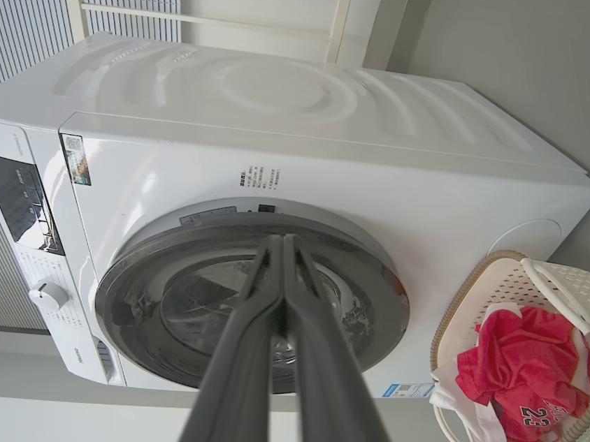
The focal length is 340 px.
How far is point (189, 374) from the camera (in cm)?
61.9
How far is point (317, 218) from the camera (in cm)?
42.1
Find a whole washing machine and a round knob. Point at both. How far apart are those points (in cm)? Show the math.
Whole washing machine: pixel (165, 151), depth ~ 39.0 cm
Round knob: pixel (47, 294), depth ~ 51.9 cm
Difference across the image ~ 29.2 cm
Depth difference = 51.9 - 39.0 = 12.9 cm
Distance = sqrt(difference across the image**2 + depth difference**2) = sqrt(29.2**2 + 12.9**2) = 31.9 cm
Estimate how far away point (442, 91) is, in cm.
68.4
